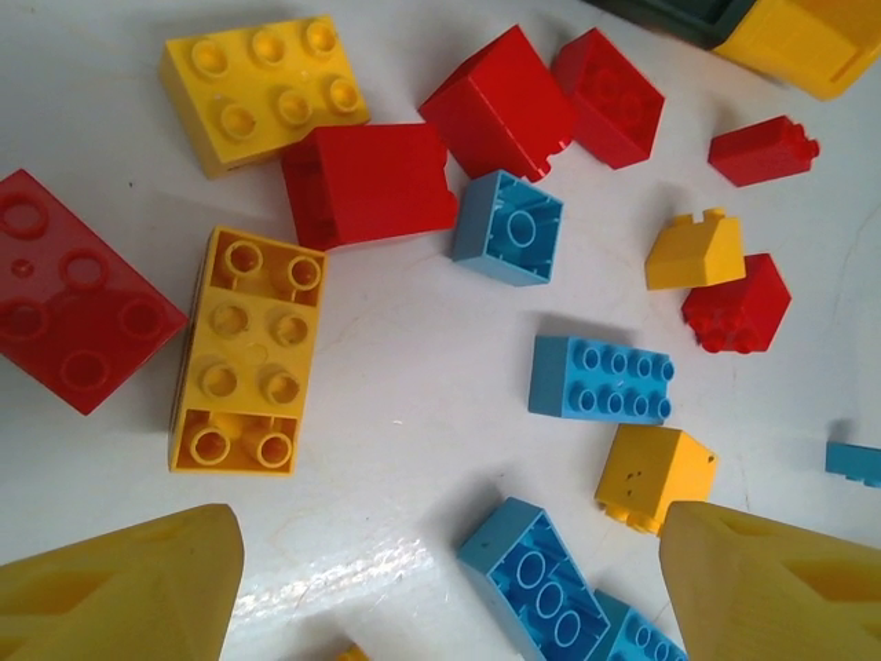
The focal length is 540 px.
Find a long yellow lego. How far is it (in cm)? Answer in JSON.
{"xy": [262, 285], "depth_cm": 15.1}
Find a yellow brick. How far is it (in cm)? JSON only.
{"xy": [249, 90], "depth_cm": 14.3}
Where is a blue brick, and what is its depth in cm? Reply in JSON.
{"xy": [518, 563], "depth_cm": 18.8}
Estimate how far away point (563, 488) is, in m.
0.230
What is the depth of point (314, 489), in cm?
17.2
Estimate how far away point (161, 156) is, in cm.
14.9
